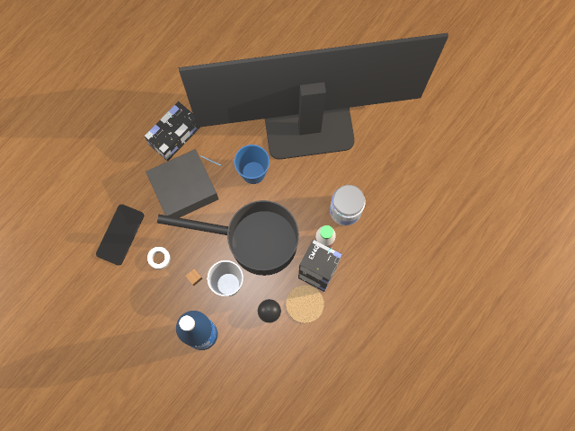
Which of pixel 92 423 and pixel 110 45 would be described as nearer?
pixel 92 423

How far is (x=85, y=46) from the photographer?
2.071 m

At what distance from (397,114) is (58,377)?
106.5 centimetres

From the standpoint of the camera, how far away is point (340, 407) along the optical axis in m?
1.863

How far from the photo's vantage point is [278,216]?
6.440ft

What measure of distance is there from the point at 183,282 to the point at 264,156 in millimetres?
367

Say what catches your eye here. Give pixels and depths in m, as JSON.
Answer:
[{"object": "box", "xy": [182, 185], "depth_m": 1.919}, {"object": "jar", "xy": [347, 205], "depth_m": 1.859}]

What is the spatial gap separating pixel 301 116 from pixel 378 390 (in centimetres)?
67.8

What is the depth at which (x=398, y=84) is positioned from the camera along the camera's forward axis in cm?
183.2

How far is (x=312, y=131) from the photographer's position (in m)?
1.990

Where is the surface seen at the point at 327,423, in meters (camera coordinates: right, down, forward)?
(0.094, 0.491, 1.855)

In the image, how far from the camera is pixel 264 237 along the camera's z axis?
6.401ft

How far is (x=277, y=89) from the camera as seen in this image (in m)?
1.756

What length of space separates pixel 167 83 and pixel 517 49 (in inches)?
36.31

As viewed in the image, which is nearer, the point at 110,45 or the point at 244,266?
the point at 244,266

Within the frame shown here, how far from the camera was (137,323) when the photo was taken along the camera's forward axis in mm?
1907

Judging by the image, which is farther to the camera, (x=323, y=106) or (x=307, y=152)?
(x=307, y=152)

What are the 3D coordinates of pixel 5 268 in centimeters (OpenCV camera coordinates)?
(-69.5, 13.0, 193.7)
